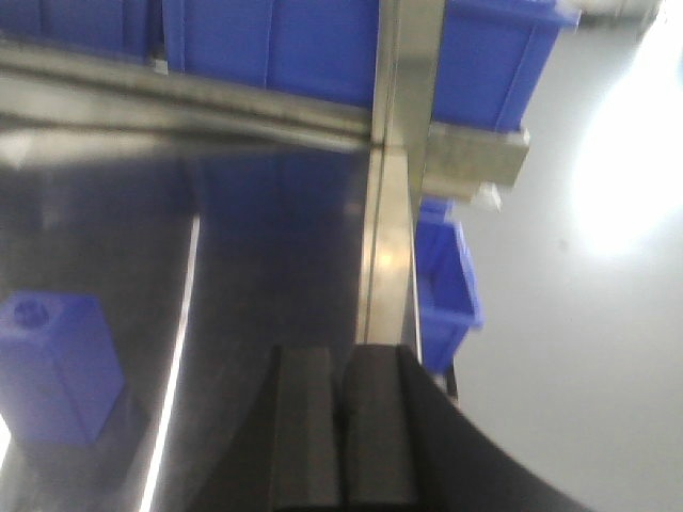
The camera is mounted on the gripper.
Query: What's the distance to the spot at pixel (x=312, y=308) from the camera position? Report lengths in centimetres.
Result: 37.8 cm
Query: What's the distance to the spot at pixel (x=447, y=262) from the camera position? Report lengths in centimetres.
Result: 117.4 cm
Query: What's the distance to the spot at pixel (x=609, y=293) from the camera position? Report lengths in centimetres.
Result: 149.8 cm
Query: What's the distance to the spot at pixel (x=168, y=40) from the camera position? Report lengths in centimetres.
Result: 63.5 cm
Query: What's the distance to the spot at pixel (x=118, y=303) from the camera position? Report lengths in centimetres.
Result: 37.1 cm
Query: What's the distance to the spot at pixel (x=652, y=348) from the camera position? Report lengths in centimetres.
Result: 132.1 cm
